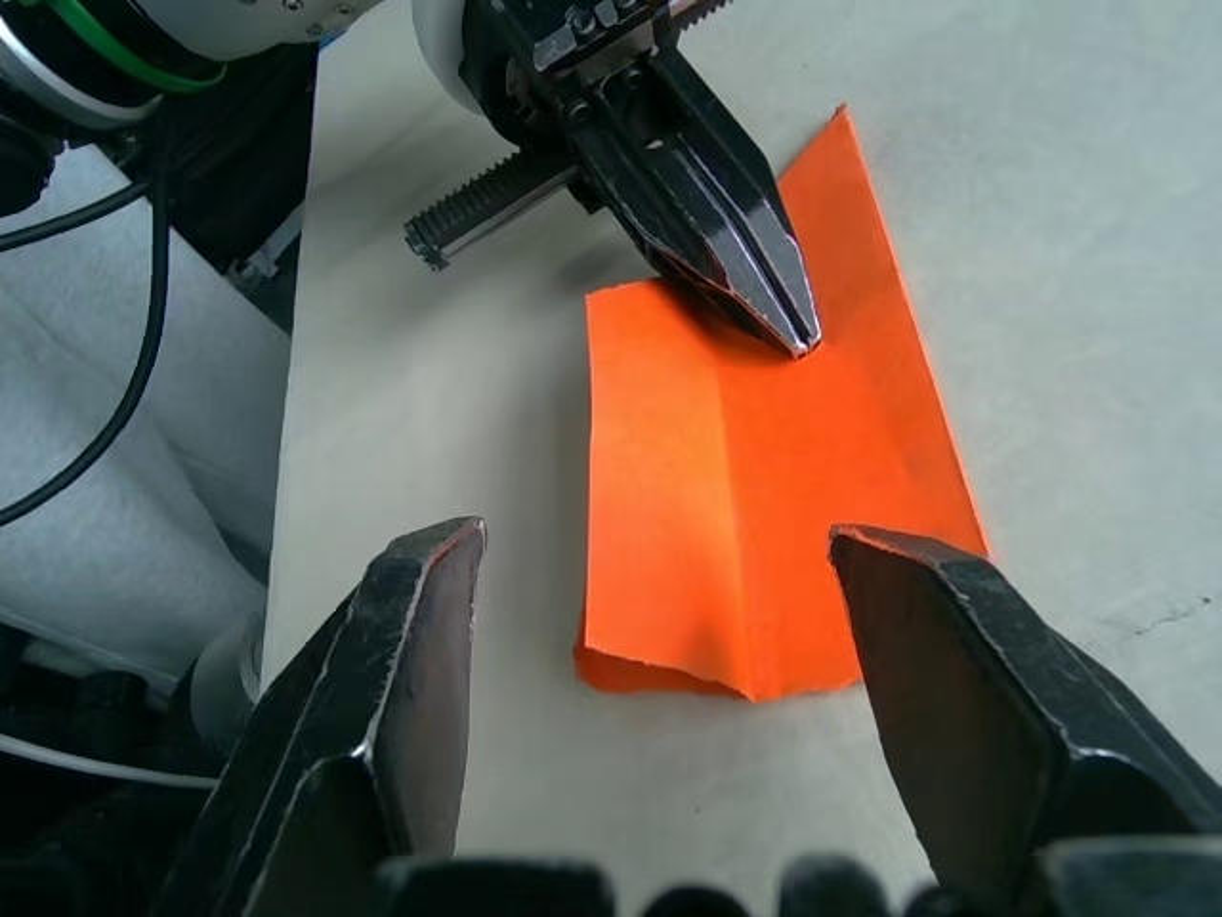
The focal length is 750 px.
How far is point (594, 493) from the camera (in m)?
0.14
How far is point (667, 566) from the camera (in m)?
0.14
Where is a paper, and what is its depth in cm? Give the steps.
Position in the image: (732, 449)
Edge pixels: (591, 477), (928, 370)
Apparent size = √((928 − 591)² + (477 − 370)²) = 354 px
Actual size ≈ 7.1 cm
Distance from the camera = focal length × actual size ÷ apparent size = 750 × 7.1 ÷ 354 = 15.0 cm
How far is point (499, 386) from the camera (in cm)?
20.7
